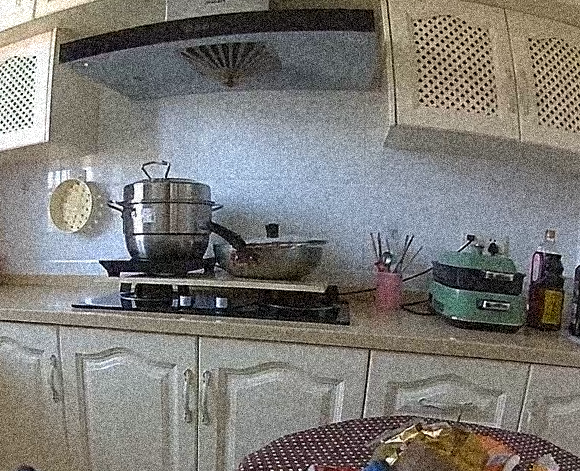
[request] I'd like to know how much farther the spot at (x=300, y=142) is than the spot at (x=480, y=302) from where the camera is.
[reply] approx. 0.50 meters
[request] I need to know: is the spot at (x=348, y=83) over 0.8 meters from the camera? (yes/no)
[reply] yes
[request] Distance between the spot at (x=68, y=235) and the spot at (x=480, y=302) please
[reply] approx. 1.49 meters
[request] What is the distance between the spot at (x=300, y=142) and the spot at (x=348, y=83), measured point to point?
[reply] approx. 0.27 meters
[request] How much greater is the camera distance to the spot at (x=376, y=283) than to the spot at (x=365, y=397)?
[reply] approx. 0.53 meters
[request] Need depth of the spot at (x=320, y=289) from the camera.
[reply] approx. 1.15 meters
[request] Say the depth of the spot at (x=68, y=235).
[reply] approx. 1.70 meters
